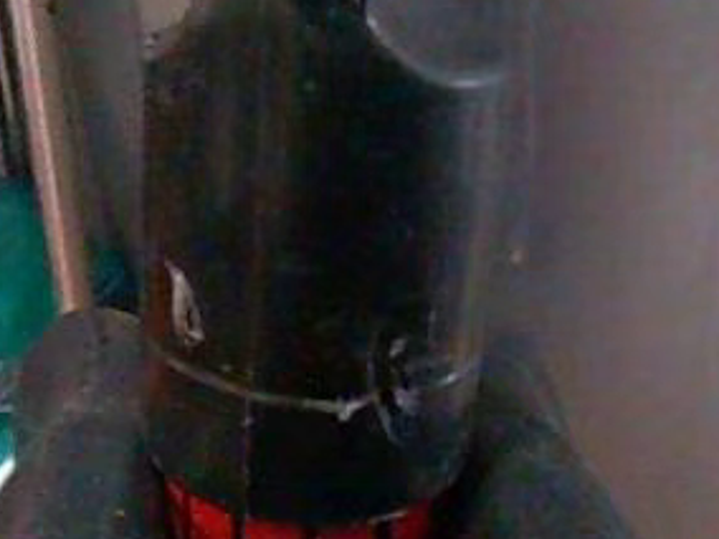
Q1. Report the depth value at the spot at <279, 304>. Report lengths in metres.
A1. 0.058 m.

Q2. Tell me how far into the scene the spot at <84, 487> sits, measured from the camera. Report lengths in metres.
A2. 0.064 m.

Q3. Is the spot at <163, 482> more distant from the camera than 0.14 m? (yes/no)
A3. No.

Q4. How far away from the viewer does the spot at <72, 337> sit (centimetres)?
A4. 8.5 cm.

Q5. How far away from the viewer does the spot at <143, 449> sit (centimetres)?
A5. 6.9 cm.

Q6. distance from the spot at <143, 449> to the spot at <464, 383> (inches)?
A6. 0.9 in.

